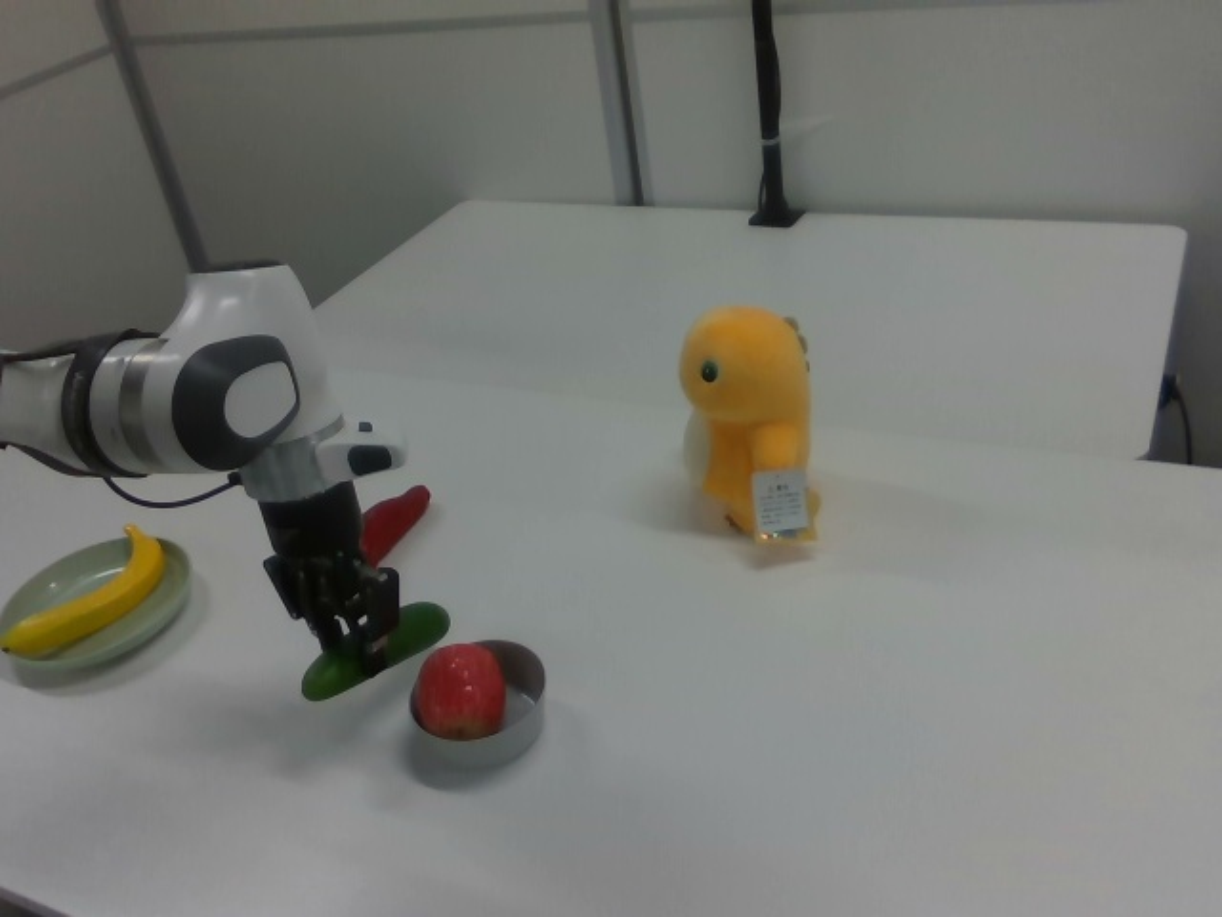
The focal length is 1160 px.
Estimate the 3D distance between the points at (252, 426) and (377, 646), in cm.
25.3
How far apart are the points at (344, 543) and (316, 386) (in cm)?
13.0
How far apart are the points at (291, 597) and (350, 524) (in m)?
0.11
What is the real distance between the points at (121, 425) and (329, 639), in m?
0.30
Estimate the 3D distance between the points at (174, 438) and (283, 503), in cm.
16.5
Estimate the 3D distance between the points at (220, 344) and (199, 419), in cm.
5.8
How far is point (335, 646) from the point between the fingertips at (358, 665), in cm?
2.7
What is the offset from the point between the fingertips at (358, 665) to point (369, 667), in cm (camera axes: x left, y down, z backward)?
-1.6, -0.4, 2.9
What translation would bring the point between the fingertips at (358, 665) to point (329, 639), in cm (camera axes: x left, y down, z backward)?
2.5, -2.3, 0.0
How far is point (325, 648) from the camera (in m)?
1.00
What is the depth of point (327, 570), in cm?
94.2
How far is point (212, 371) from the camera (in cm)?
77.3
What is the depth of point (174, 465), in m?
0.79
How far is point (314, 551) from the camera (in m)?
0.91
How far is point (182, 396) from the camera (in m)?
0.76
